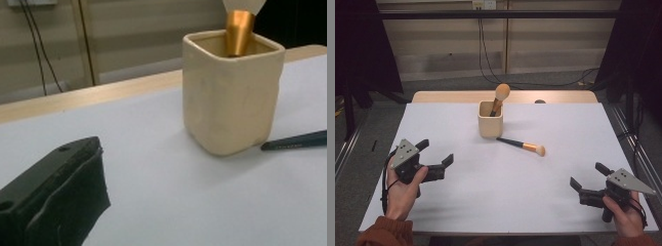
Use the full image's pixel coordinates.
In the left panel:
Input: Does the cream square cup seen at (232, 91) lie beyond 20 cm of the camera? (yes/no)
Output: yes
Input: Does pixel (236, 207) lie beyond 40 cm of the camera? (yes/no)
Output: no
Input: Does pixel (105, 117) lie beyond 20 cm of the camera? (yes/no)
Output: yes
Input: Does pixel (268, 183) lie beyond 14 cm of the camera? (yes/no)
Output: yes
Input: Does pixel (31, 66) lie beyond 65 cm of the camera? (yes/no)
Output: yes
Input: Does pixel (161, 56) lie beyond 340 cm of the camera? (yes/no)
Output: no
